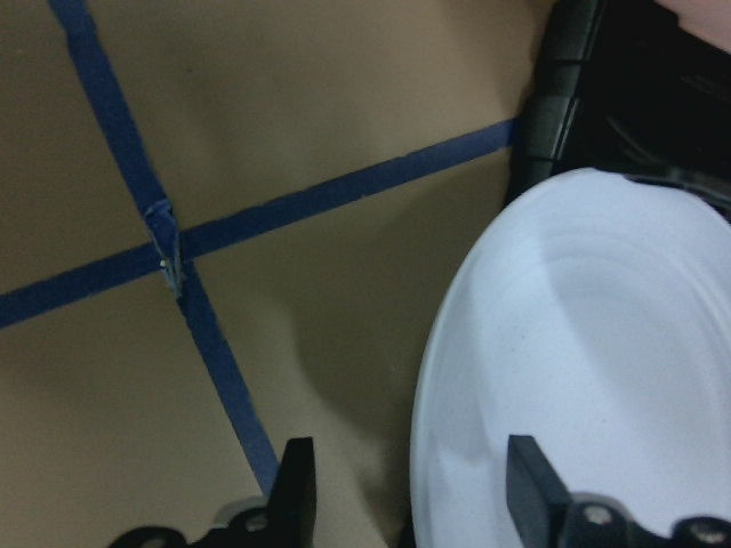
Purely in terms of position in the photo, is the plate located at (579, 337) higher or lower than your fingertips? The plate located at (579, 337) is higher in the photo.
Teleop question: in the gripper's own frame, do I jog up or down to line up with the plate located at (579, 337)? Go up.
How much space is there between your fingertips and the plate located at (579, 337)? 3.5 inches from the fingertips.
